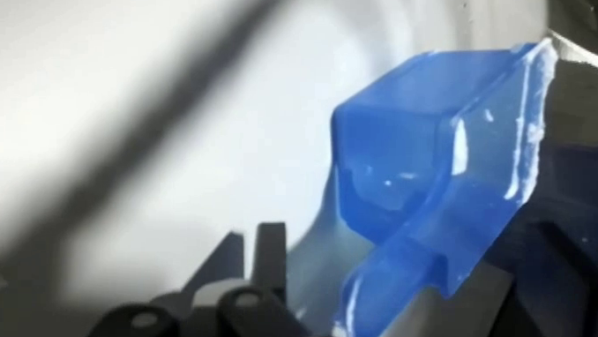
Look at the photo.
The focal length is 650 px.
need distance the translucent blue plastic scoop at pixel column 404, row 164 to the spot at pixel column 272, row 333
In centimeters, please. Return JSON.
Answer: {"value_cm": 8.6}
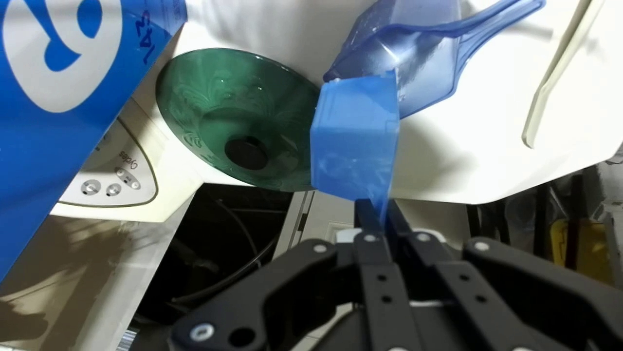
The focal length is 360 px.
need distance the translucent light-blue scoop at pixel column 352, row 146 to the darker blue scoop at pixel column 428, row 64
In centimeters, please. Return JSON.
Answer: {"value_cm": 10.0}
